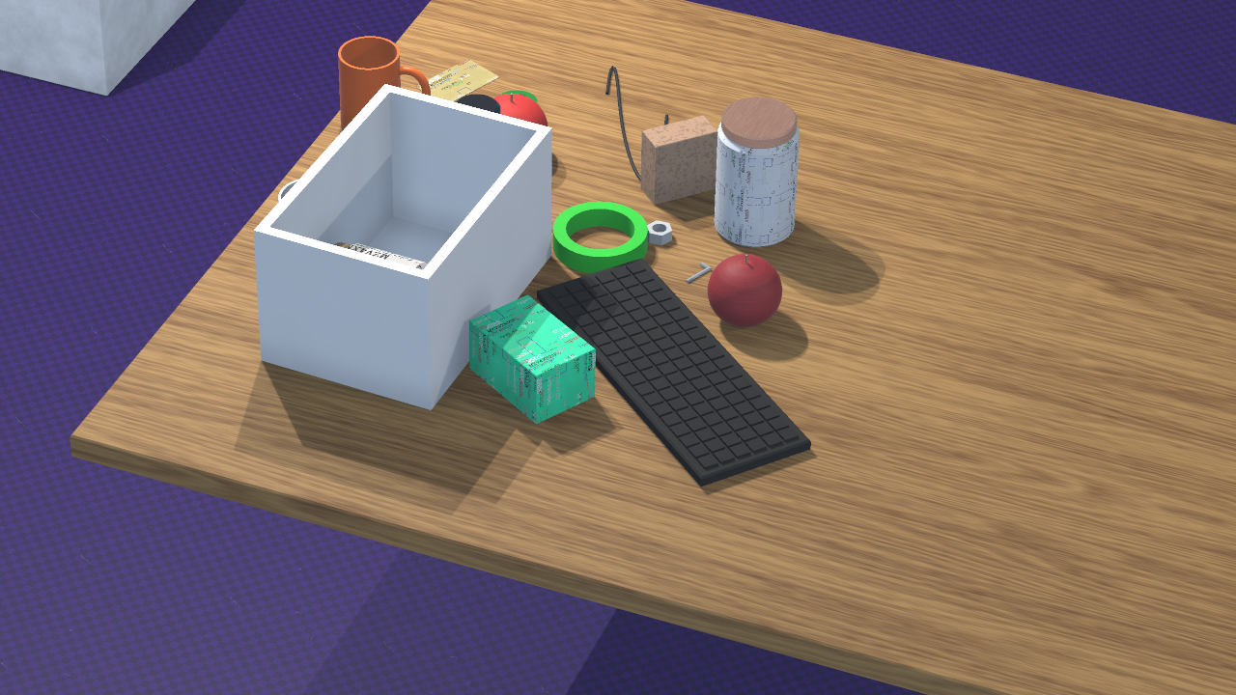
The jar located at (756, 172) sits 3.89 m from the camera.
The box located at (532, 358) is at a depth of 3.69 m.
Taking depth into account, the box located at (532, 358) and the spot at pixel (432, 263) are 0.15 m apart.
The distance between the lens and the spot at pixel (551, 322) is 3.74 m.
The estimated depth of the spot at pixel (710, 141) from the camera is 4.00 m.
